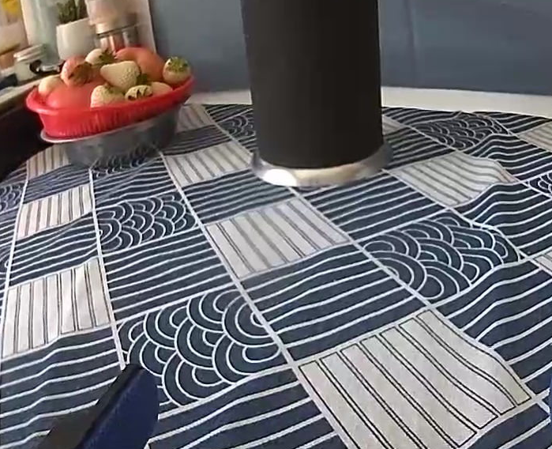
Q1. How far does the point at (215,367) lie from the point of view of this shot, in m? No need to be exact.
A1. 0.19m

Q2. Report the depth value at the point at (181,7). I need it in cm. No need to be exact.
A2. 63cm

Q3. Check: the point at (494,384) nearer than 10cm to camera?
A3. No

